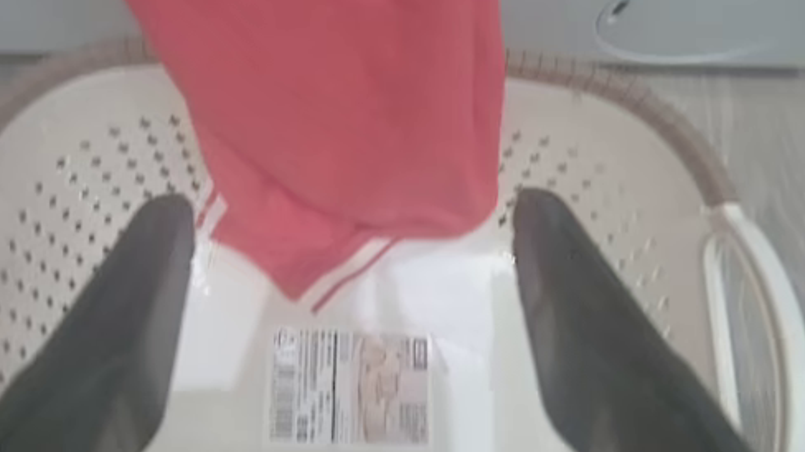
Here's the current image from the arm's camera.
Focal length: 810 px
The span of the sticker located at (347, 376) from edge to edge is 6.0 centimetres.
The span of the sticker located at (347, 376) along its longest direction is 8.6 centimetres.
